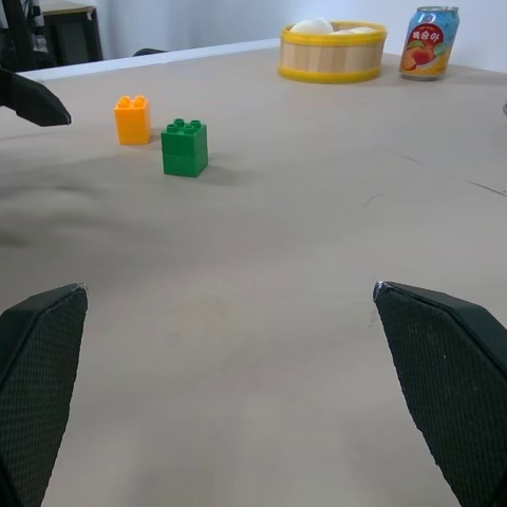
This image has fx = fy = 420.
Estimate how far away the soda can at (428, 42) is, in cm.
55.4
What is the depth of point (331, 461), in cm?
13.6
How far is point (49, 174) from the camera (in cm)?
36.3
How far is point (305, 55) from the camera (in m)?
0.606
